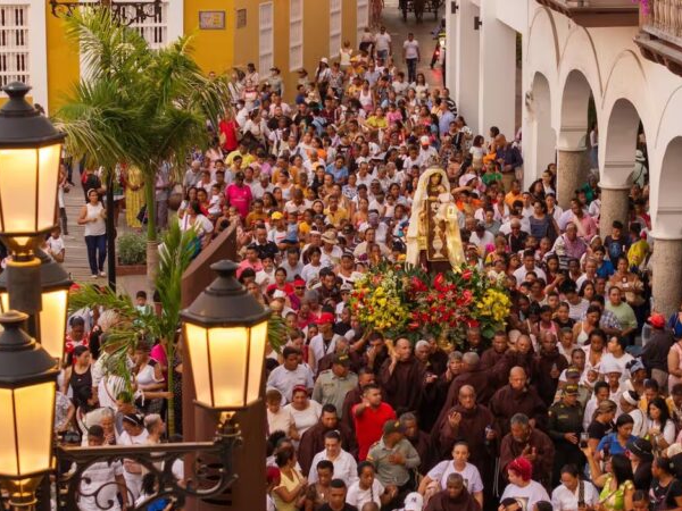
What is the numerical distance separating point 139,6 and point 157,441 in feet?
68.3

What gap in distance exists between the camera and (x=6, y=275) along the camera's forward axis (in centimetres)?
710

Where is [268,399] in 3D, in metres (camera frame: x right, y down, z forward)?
(-0.60, 1.20, 15.23)

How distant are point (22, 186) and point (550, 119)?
22.4 metres

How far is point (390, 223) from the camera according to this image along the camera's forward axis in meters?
23.4

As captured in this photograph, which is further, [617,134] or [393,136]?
[393,136]

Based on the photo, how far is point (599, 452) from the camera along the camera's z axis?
14.7 metres

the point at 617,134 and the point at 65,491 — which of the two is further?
the point at 617,134

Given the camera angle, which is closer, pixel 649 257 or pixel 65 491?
pixel 65 491

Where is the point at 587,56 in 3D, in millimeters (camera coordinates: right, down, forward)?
(3319, -2690, 24547)

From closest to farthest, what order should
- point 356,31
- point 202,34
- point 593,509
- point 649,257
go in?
1. point 593,509
2. point 649,257
3. point 202,34
4. point 356,31

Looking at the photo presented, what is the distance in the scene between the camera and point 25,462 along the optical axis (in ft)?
21.2

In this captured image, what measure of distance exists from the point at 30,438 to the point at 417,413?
10322 millimetres

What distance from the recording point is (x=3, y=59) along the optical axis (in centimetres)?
3438

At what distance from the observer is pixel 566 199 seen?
85.9 feet

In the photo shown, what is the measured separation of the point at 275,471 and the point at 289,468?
192 mm

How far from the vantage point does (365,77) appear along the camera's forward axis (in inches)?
1484

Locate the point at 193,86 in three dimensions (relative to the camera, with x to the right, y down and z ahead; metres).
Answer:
(-1.77, -2.03, 21.92)

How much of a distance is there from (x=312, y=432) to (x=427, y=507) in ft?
5.31

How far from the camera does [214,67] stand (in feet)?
119

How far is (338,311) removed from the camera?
18.9 meters

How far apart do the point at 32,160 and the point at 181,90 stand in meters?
15.0

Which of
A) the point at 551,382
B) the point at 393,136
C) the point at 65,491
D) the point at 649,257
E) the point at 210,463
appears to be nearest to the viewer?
the point at 65,491
